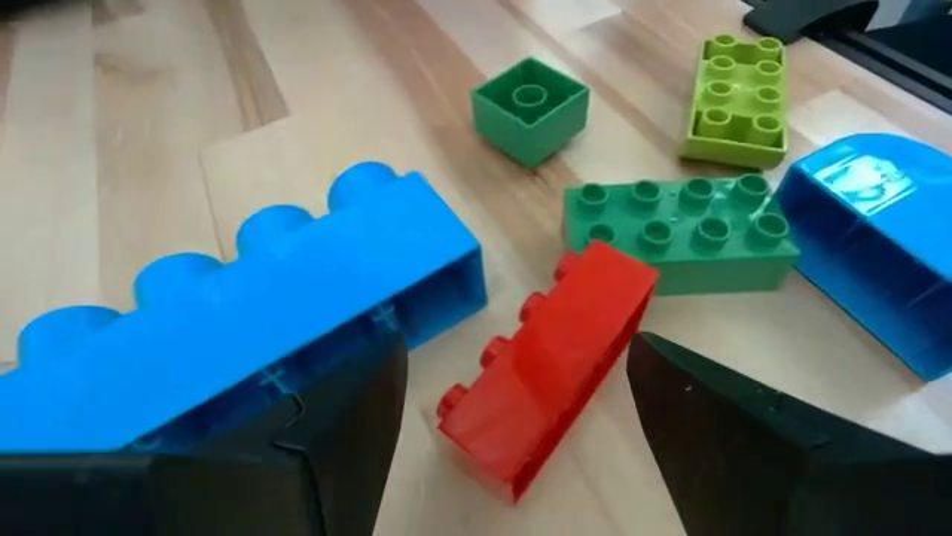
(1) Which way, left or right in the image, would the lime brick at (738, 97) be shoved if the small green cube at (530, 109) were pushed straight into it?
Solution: right
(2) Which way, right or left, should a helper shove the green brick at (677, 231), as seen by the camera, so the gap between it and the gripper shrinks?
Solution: left
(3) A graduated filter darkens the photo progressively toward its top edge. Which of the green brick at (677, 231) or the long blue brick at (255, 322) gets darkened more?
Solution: the green brick
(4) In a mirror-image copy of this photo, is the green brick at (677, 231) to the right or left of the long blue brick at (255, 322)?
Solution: left
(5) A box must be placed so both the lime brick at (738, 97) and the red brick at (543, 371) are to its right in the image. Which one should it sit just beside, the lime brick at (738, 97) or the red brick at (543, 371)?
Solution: the red brick
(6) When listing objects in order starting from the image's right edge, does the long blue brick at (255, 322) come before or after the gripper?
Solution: after
